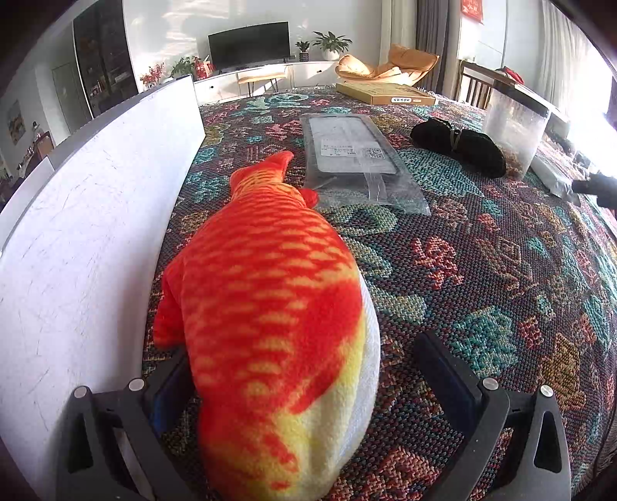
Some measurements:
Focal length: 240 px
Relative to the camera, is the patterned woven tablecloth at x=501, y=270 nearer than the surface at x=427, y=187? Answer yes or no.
Yes

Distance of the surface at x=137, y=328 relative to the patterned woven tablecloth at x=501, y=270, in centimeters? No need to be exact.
24 cm

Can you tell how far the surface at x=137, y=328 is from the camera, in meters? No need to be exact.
0.10 m

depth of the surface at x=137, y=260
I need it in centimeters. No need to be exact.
12 cm

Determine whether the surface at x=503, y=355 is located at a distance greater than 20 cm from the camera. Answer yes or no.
No

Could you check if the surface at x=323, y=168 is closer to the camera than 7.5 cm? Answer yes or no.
No

